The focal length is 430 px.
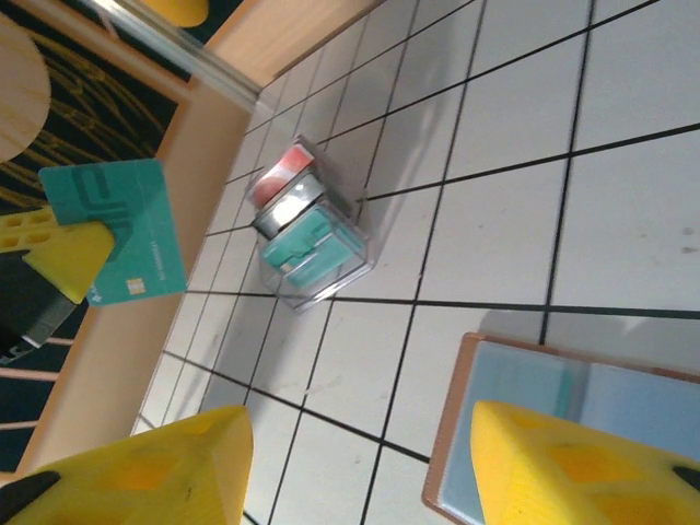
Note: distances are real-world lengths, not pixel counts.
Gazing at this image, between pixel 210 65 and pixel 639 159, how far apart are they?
779mm

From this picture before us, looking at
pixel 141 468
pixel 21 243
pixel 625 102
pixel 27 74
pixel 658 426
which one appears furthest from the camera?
pixel 27 74

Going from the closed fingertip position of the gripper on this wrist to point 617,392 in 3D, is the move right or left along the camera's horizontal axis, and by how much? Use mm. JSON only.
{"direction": "right", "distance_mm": 121}

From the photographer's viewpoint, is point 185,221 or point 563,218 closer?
point 563,218

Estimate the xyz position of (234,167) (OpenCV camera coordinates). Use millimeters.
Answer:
(-202, -174, 756)

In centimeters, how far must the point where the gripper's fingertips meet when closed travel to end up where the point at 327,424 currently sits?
26.4

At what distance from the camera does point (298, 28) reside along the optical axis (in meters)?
0.688

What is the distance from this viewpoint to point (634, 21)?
0.268 metres

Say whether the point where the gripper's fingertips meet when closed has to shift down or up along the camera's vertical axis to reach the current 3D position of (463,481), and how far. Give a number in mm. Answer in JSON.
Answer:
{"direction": "down", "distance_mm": 81}

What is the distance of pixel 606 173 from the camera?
0.804ft

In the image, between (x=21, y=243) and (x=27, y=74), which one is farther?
(x=27, y=74)

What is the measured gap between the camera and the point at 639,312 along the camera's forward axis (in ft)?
0.680

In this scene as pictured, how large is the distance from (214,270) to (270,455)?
335mm

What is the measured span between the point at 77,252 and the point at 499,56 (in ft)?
1.099

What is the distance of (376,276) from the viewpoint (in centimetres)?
36.3

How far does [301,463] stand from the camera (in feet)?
1.136

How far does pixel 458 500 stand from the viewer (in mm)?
229

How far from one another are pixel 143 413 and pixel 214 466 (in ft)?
2.180

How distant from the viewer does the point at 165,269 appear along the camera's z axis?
24.7cm

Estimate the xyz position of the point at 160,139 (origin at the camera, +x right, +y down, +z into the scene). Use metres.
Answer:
(-0.342, -0.230, 0.775)

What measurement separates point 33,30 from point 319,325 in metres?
0.681

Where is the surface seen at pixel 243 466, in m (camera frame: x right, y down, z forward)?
(-0.022, 0.041, 0.088)

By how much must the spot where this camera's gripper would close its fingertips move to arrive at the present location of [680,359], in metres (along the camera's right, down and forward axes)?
(0.144, 0.006, 0.095)

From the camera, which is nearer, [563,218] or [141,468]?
[141,468]

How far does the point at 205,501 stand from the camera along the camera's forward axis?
68 mm

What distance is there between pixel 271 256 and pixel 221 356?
0.185 meters

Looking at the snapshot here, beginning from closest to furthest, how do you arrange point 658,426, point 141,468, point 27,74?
1. point 141,468
2. point 658,426
3. point 27,74
